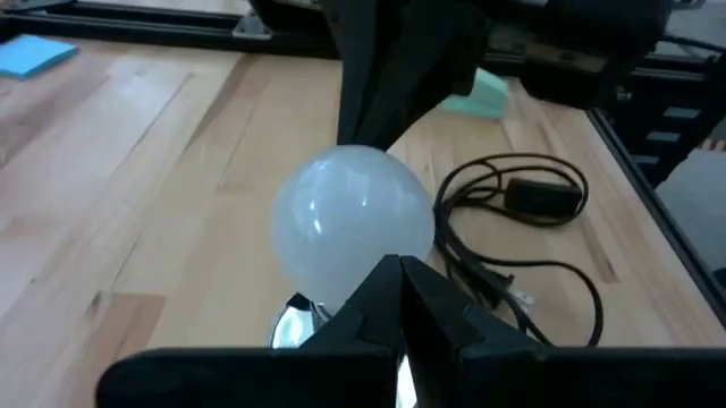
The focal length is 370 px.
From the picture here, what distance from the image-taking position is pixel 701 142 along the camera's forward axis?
0.522m

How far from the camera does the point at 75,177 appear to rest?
1.002ft

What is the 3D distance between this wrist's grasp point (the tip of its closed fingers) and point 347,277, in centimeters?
1.9

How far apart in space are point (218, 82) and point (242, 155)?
14.0cm

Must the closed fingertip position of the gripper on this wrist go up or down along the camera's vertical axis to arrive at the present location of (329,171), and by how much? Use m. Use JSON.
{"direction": "up", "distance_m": 0.031}

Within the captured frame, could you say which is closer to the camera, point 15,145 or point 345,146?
point 345,146

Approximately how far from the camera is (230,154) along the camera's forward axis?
33.9 cm

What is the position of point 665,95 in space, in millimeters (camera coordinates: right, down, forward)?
(397, -148, 483)

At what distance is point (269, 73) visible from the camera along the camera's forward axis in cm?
44.6

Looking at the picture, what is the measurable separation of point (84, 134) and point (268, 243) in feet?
0.740

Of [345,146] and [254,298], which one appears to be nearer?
[345,146]

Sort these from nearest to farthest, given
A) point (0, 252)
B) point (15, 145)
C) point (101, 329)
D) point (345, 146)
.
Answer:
point (345, 146) → point (101, 329) → point (0, 252) → point (15, 145)

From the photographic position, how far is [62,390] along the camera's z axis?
198mm

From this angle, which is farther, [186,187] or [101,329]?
[186,187]

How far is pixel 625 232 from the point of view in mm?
311

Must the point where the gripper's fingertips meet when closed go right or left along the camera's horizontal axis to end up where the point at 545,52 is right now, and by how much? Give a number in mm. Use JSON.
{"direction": "right", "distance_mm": 65}

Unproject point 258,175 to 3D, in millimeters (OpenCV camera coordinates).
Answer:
(-96, -28, 324)

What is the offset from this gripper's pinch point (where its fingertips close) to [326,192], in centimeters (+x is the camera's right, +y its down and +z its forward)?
(-2.3, -2.4, 1.1)

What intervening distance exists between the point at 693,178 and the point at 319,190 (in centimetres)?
201.9

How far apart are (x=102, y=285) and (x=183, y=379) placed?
26.4cm

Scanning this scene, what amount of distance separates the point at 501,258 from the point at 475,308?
0.749 feet

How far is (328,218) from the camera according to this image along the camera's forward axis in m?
0.117

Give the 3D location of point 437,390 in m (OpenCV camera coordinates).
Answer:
(0.013, 0.035, 0.069)

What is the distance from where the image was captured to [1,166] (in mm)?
308

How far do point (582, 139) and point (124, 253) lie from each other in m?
0.446

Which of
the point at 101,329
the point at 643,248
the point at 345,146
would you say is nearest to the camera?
the point at 345,146

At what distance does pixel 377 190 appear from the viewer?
0.396ft
